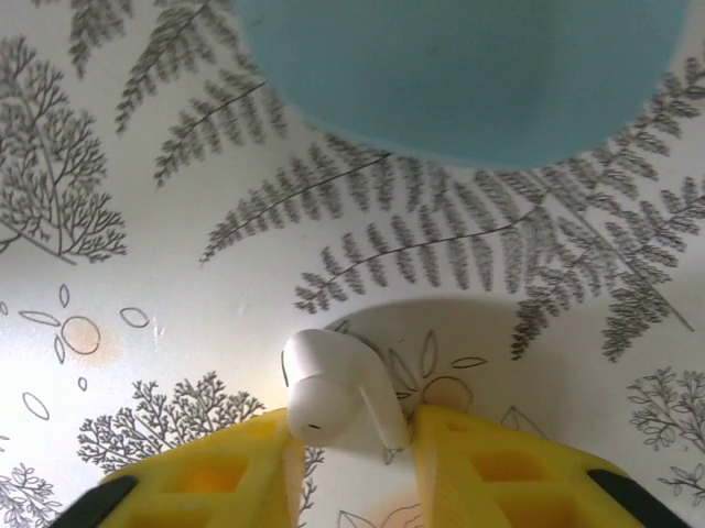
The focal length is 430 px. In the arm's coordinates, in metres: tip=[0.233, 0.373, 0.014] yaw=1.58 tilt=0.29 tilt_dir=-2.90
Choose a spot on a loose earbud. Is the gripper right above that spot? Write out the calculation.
Loose earbud: pixel (331, 391)
Spot straight below the gripper: (361, 424)
Gap right in the picture ≈ -0.005 m
Gap up in the picture ≈ 0.013 m
Picture right, in the arm's axes = (cos(yaw), sin(yaw)) = (cos(1.58), sin(1.58)) = (-0.009, 1.000)
Picture up, in the arm's axes = (-sin(yaw), cos(yaw)) = (-1.000, -0.009)
Move = gap right × picture right + gap up × picture up = -0.005 × (-0.009, 1.000) + 0.013 × (-1.000, -0.009) = (-0.013, -0.005) m
New position = tip + move = (0.233, 0.373) + (-0.013, -0.005) = (0.220, 0.368) m
Distance to move = √((-0.013)² + (-0.005)²) = 0.014 m
Lined up (within 0.02 m)? 0.014 < 0.02, so yes
